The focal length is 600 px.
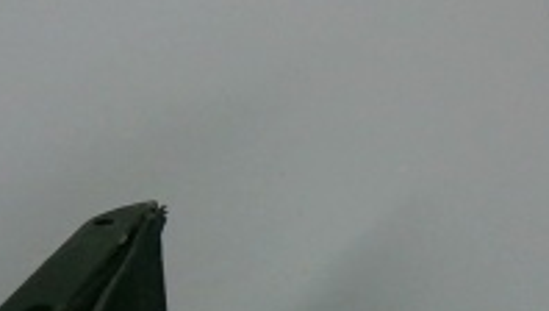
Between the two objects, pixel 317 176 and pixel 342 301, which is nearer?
pixel 342 301

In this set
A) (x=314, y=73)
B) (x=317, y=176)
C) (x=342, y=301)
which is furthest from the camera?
(x=314, y=73)

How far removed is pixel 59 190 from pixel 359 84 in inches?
3.81

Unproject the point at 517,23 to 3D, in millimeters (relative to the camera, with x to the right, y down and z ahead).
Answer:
(91, -49, 222)

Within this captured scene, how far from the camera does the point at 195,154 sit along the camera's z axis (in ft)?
0.583

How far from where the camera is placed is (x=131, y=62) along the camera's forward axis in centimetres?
19.7

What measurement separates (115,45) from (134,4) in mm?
20

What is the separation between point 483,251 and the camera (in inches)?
6.47

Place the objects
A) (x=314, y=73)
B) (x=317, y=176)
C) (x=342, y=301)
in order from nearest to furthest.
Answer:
(x=342, y=301), (x=317, y=176), (x=314, y=73)

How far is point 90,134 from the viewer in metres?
0.179

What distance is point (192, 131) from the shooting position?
18.2 centimetres

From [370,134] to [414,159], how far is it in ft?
0.052

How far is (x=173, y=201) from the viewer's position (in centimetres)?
16.8

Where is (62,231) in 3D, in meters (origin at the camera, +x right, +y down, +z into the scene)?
(-0.055, 0.020, 0.161)

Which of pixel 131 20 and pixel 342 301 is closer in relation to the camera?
pixel 342 301

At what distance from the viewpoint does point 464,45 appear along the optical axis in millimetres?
212

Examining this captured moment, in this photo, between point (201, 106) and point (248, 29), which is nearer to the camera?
point (201, 106)

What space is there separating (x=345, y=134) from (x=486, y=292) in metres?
0.063

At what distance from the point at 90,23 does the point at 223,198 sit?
0.080m

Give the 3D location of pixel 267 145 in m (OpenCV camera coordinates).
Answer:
(-0.002, -0.003, 0.181)

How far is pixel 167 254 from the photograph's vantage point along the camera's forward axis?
159mm

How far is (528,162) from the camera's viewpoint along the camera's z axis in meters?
0.184

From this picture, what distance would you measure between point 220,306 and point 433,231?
0.063 meters
